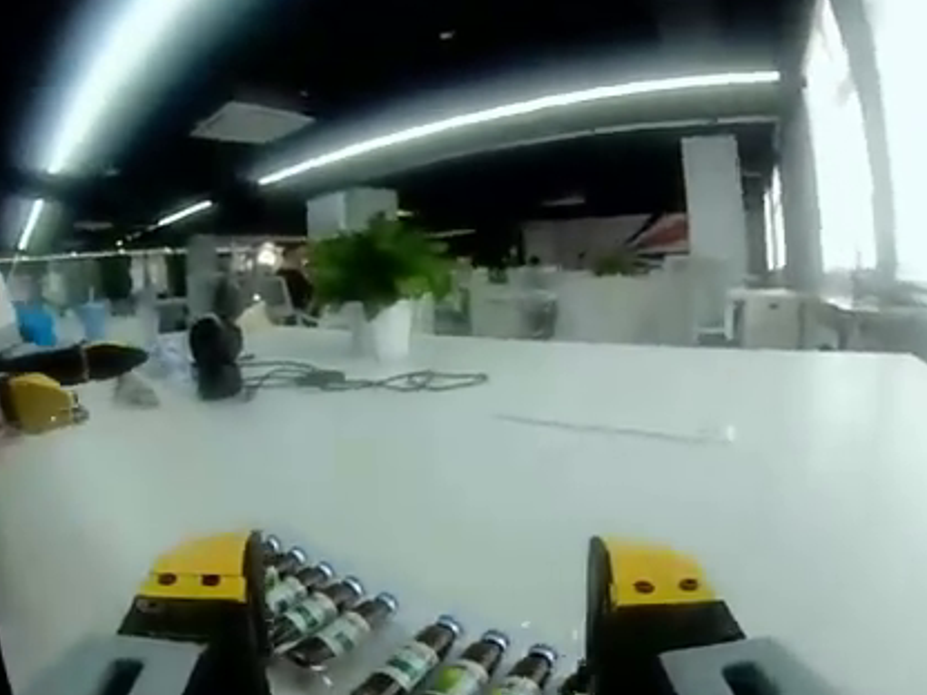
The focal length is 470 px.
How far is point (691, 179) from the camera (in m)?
3.871
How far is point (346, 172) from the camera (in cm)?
489.5
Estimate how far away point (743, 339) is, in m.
2.316
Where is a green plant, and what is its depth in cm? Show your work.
Pixel: (379, 266)
Endpoints: (315, 283), (443, 247)
Size in the image = √((443 − 315)² + (283 − 247)²) = 133 px
Actual size ≈ 29.3 cm
Depth = focal length × actual size / size in the image = 470 × 29.3 / 133 = 103.5 cm
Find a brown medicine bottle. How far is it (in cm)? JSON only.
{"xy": [408, 667], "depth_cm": 15.8}
